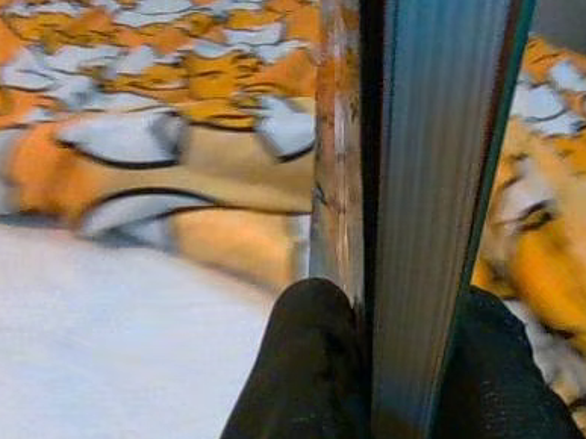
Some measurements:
> depth of point 28,258
1. 18.1 in
2. 11.1 in
1. 18.1 in
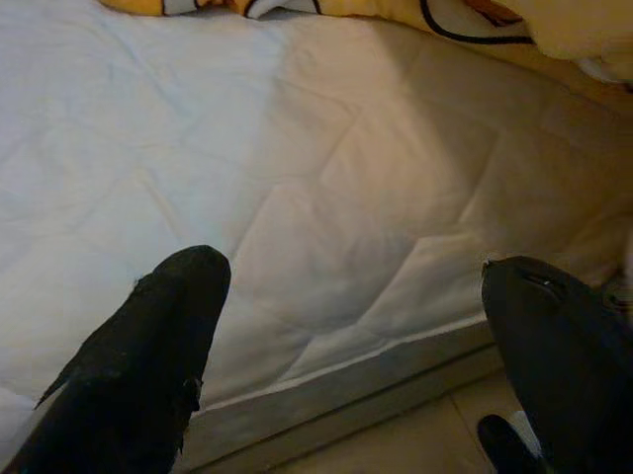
> depth of point 131,253
1. 17.2 in
2. 5.1 in
3. 7.7 in
4. 11.5 in
4. 11.5 in
